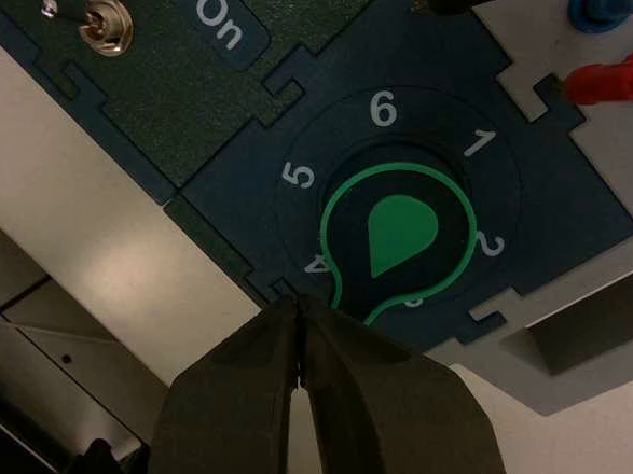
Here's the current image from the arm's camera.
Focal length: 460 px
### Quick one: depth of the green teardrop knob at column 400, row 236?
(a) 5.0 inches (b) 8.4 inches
a

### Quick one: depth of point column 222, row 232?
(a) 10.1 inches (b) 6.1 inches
b

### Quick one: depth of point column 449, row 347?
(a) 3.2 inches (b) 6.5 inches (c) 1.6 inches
b

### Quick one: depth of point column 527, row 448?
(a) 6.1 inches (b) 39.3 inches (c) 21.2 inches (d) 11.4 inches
d

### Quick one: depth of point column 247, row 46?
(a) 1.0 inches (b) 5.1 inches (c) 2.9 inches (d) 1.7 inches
b

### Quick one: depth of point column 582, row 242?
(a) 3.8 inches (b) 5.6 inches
b

